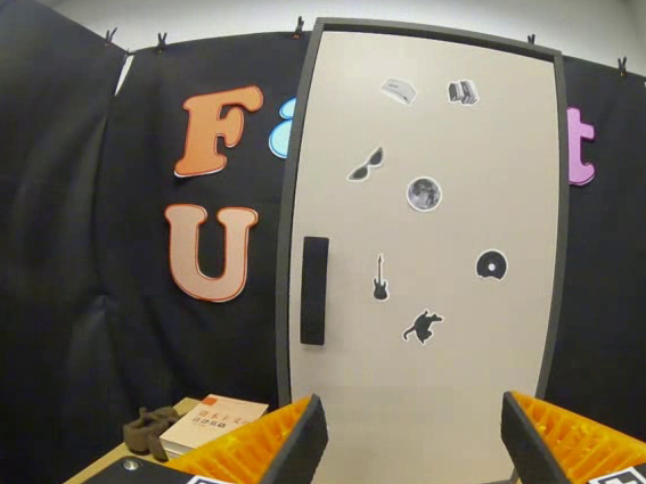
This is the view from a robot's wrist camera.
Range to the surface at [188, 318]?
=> Approximately 1114 mm.
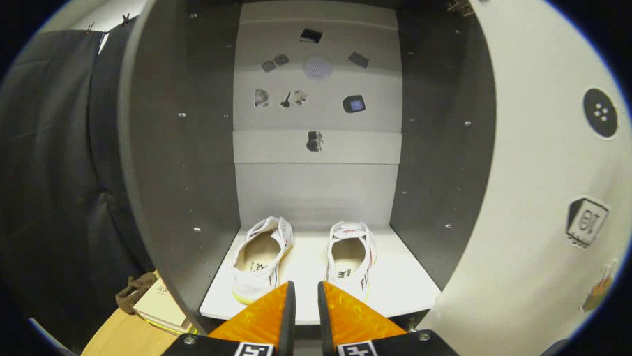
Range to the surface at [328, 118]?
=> Approximately 460 mm.
